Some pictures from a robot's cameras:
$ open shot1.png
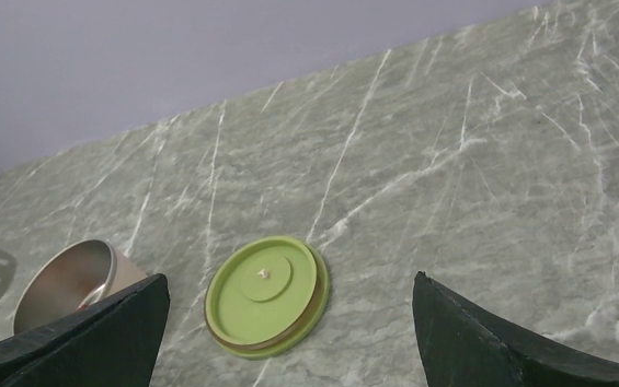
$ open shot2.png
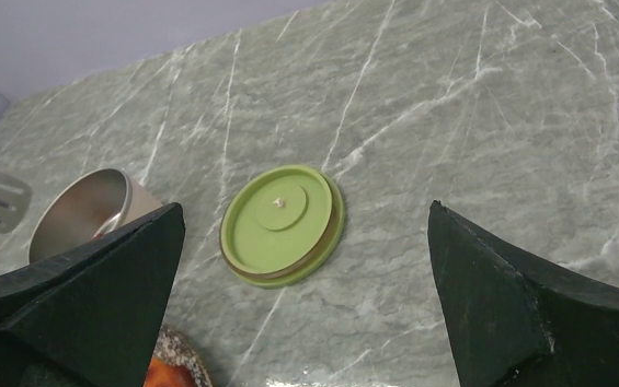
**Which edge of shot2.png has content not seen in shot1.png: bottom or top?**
bottom

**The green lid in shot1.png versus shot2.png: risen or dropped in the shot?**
dropped

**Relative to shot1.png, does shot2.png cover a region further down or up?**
down

